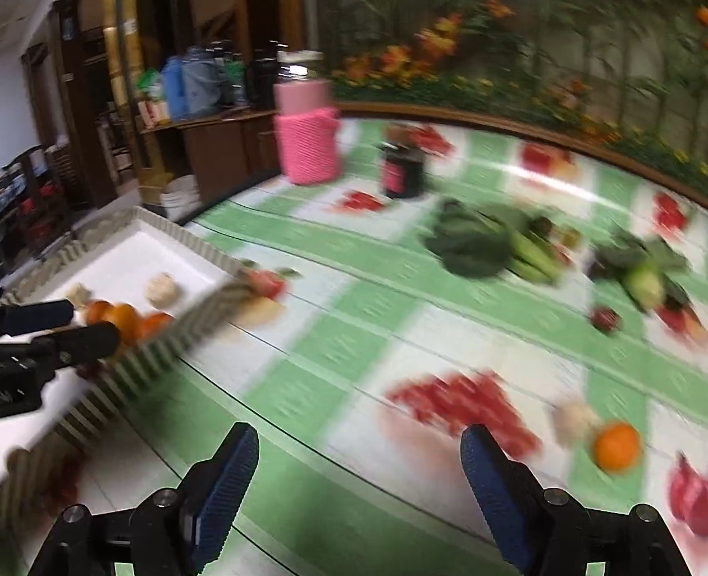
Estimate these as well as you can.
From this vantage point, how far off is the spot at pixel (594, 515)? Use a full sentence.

The photo places the spot at pixel (594, 515) at a depth of 0.056 m.

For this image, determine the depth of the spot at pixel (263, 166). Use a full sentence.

From the viewpoint of this photo, the spot at pixel (263, 166) is 1.424 m away.

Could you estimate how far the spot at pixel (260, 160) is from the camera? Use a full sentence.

The camera depth at the spot at pixel (260, 160) is 1.401 m.

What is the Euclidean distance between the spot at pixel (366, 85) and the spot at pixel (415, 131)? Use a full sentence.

Measured point to point, the spot at pixel (366, 85) and the spot at pixel (415, 131) are 0.846 m apart.

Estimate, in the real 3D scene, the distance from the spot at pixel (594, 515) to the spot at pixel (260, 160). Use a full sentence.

The vector from the spot at pixel (594, 515) to the spot at pixel (260, 160) has a length of 1.551 m.

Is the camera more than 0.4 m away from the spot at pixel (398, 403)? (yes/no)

no

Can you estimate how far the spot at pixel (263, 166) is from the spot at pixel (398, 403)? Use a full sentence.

The straight-line distance between the spot at pixel (398, 403) and the spot at pixel (263, 166) is 1.438 m.

